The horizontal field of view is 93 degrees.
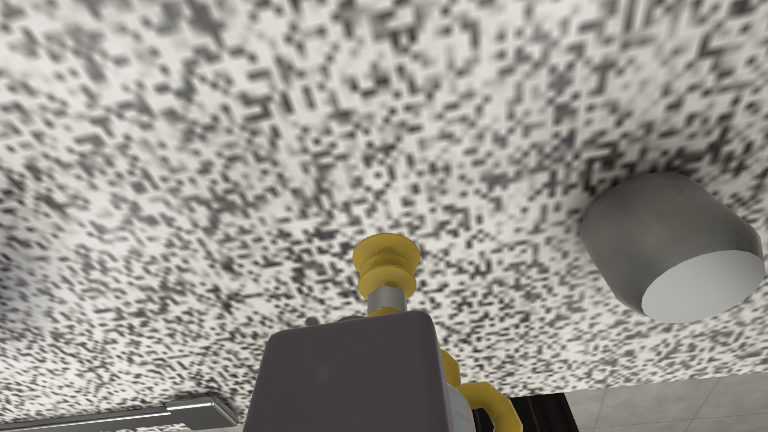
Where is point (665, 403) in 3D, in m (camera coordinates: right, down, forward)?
(1.690, 1.126, 2.185)

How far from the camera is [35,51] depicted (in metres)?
0.14

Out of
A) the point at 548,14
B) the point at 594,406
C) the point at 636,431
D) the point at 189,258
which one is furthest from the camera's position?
the point at 636,431

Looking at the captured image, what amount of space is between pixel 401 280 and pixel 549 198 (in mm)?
99

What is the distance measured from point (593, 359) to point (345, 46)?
268mm

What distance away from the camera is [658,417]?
7.541ft

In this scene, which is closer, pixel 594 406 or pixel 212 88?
pixel 212 88

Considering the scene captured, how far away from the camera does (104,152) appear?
162 mm

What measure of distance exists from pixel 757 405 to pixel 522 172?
3.21 metres

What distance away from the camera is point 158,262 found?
204 millimetres

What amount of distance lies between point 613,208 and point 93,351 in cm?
33.9

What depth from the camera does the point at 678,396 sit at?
2.13 meters

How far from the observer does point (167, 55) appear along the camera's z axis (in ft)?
0.45

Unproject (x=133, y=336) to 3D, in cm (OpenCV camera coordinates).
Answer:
(-17.0, 8.2, 24.8)

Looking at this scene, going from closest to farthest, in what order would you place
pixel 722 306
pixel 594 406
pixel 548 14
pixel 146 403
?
pixel 548 14
pixel 722 306
pixel 146 403
pixel 594 406

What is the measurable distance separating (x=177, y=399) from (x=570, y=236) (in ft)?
1.04

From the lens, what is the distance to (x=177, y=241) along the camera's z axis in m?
0.20

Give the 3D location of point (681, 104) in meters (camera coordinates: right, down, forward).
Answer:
(0.121, -0.046, 0.149)

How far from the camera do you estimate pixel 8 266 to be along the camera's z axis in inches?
8.13

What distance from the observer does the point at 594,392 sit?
2106 millimetres

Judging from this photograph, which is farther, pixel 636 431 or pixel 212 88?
pixel 636 431

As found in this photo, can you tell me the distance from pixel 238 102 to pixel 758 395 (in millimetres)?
3184

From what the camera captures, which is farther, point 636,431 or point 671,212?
point 636,431
